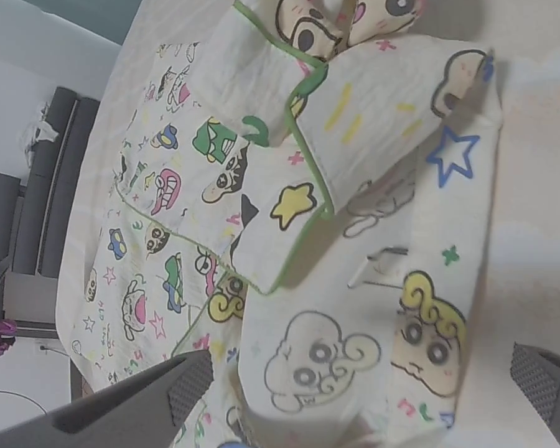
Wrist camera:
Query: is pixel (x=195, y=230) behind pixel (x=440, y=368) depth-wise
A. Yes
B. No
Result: A.
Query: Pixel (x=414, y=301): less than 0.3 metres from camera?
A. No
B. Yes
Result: B.
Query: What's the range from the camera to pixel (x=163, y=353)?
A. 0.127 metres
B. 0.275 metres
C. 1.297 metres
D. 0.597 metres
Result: B.
